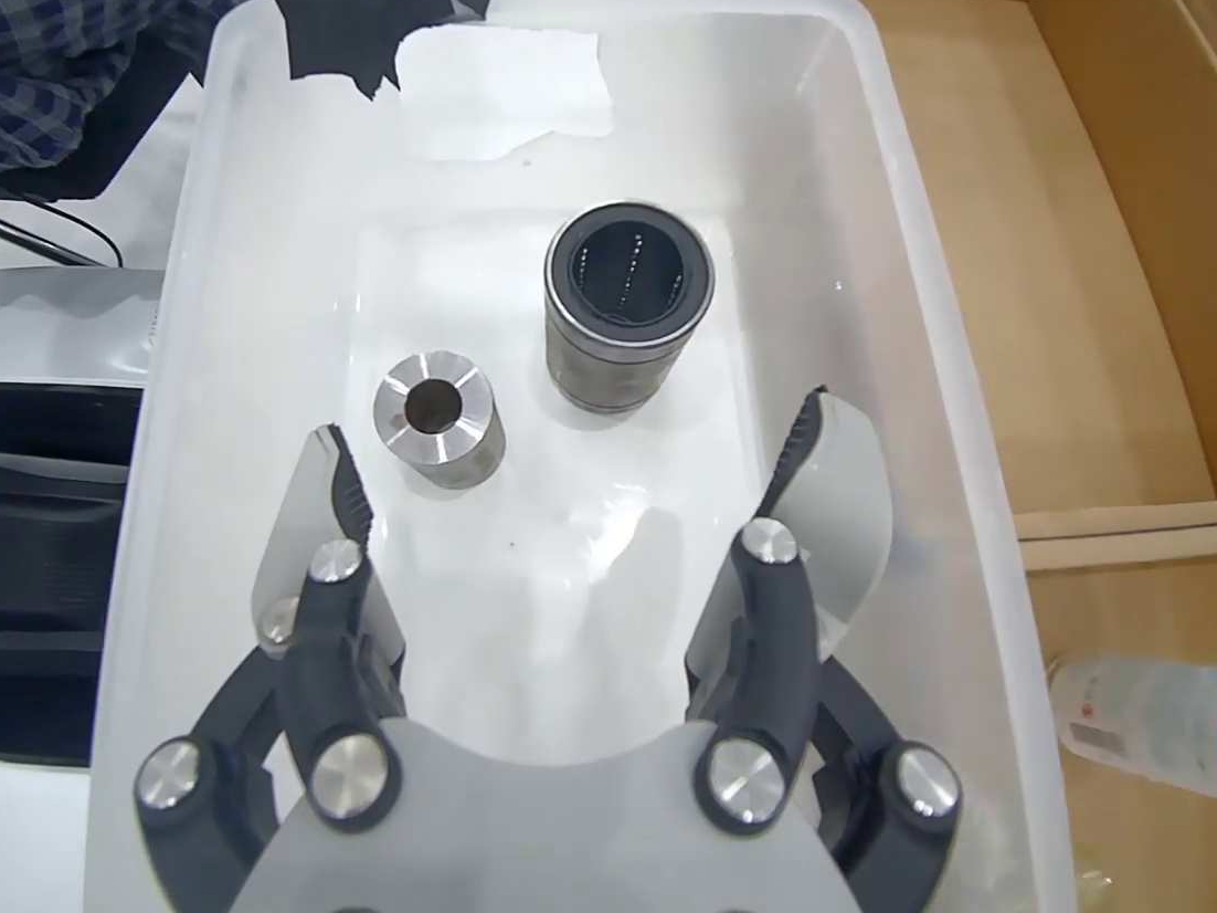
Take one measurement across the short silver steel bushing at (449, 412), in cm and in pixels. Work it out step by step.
True size ~ 3.6 cm
Edge pixels: (402, 459), (485, 377)
Size in the image = sqrt((485 - 402)**2 + (459 - 377)**2) = 117 px
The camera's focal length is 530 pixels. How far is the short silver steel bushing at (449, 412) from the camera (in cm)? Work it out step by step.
Distance from the camera = focal length * true size / size in the image = 530 * 3.6 / 117 = 16.3 cm
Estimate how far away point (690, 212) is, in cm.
23.9
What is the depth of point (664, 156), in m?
0.212
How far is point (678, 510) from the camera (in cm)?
20.7
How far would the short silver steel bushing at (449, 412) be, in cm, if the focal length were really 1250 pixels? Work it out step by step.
Distance from the camera = focal length * true size / size in the image = 1250 * 3.6 / 117 = 38.5 cm
